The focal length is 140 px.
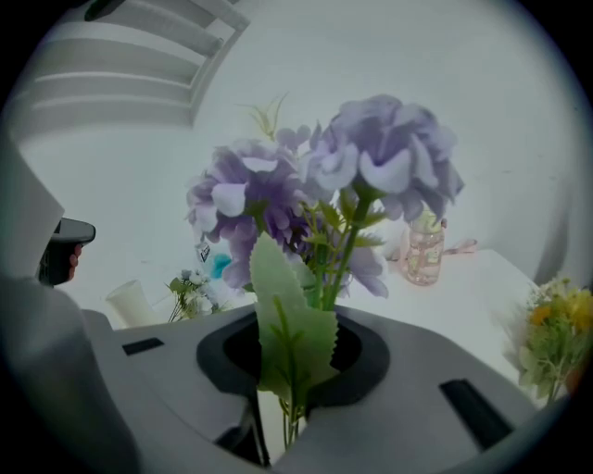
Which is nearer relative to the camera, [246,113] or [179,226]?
[246,113]

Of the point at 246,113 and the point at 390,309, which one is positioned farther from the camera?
the point at 246,113

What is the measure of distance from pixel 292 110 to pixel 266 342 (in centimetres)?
56.3

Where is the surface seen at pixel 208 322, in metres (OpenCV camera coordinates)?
(-0.052, 0.051, 0.065)

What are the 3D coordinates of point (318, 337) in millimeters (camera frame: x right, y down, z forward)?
(11, 55, 65)

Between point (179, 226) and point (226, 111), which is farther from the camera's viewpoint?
point (179, 226)

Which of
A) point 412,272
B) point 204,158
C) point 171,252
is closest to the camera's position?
point 412,272

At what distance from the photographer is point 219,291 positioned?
0.456 meters

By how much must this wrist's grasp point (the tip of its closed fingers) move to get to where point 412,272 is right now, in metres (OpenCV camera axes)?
(0.280, 0.039, 0.165)

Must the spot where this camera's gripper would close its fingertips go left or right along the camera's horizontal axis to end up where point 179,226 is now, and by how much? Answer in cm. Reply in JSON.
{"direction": "left", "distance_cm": 55.9}

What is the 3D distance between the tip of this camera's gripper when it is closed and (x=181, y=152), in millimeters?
898

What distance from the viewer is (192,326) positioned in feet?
0.190

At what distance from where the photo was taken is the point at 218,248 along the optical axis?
684mm

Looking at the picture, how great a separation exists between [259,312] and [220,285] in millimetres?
538

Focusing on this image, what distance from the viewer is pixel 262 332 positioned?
6.8cm

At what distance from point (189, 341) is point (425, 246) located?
370 millimetres

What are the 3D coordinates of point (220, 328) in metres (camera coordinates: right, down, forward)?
(-0.042, 0.051, 0.061)

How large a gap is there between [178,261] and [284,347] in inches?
28.40

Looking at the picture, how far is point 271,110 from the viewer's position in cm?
39.9

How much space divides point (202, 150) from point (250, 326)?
86.0cm

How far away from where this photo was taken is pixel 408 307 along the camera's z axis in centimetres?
21.9

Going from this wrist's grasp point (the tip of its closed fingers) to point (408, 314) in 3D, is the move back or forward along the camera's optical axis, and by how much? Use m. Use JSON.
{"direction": "forward", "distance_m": 0.099}

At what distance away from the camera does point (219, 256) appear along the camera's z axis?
25.32 inches

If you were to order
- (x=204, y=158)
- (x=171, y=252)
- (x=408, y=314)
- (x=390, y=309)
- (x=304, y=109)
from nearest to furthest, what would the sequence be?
(x=408, y=314) → (x=390, y=309) → (x=304, y=109) → (x=171, y=252) → (x=204, y=158)

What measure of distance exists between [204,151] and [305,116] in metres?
0.556

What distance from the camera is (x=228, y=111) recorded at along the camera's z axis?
46.3cm

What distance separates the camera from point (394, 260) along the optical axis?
392 mm
